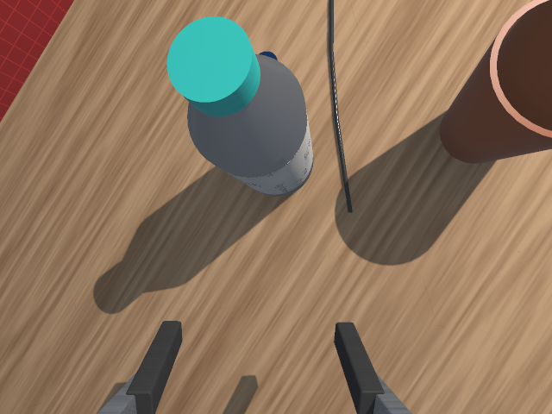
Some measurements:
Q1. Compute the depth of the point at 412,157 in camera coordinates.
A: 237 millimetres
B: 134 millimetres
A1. A

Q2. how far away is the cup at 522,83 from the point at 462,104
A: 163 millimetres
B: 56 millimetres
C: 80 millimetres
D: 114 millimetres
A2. B

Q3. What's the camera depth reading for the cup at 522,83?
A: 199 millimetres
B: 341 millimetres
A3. A

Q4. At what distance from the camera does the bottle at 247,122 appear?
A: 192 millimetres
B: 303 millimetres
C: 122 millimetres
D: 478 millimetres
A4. C

